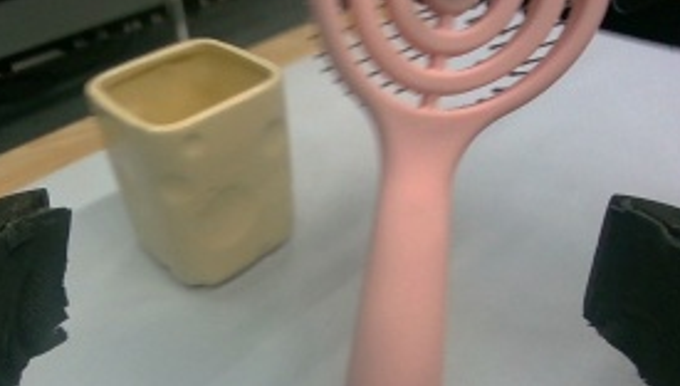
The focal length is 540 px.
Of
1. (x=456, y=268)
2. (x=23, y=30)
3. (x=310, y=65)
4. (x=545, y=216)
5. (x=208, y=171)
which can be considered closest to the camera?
(x=208, y=171)

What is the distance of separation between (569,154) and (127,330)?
1.045ft

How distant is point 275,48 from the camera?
22.89 inches

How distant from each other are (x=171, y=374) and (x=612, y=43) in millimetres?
494

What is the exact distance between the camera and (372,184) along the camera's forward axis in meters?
0.378

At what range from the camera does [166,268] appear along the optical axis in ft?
1.035

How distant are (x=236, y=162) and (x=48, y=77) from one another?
197.4 cm

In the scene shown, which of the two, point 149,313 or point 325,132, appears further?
point 325,132

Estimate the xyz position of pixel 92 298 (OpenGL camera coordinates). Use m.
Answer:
(-0.144, -0.061, -0.297)

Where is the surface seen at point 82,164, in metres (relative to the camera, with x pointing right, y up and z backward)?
(-0.204, 0.023, -0.403)

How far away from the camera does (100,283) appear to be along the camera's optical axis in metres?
0.306

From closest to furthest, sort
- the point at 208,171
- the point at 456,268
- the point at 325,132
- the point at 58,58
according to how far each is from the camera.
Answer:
the point at 208,171
the point at 456,268
the point at 325,132
the point at 58,58

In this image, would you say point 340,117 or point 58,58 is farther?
point 58,58

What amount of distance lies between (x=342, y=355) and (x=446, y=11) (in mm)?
189

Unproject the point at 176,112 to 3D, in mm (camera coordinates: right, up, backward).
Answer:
(-99, 49, -316)

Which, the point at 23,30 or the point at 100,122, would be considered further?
the point at 23,30

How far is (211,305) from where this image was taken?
0.965ft

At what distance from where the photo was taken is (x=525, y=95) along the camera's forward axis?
0.139 meters

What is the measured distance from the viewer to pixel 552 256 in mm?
325

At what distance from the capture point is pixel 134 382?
256 mm

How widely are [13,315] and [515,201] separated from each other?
333mm

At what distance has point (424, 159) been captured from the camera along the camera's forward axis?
0.132m

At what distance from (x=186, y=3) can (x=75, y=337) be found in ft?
7.306
